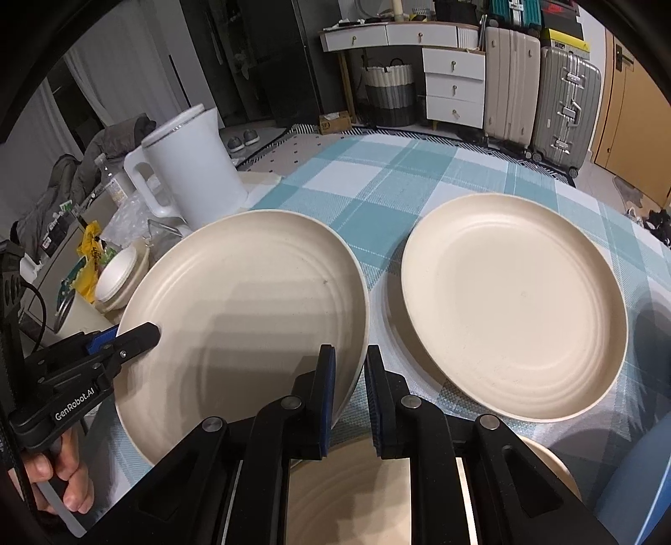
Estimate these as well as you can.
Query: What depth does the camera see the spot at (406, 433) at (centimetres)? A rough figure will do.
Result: 6
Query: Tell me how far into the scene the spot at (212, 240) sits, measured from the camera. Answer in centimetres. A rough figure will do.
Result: 17
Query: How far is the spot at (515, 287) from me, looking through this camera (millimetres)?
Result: 194
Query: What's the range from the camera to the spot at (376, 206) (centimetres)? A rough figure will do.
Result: 28
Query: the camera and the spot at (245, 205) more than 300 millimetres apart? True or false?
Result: true
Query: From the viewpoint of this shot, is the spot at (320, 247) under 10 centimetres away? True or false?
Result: false
